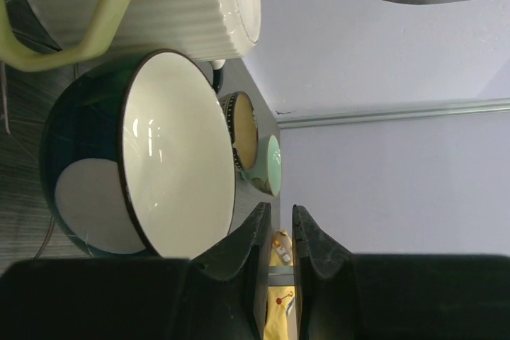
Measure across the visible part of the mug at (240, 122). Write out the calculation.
Physical size ~ 11.3 cm
Edges: (233, 93), (251, 168)
Size in pixels = sqrt((251 - 233)**2 + (168 - 93)**2) = 77 px
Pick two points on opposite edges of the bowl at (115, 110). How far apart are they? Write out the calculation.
Physical size ~ 10.6 cm
Edges: (40, 153), (231, 153)
Size in pixels = 231 - 40 = 191 px
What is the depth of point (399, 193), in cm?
88.3
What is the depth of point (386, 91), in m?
0.811
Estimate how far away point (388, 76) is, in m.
0.747
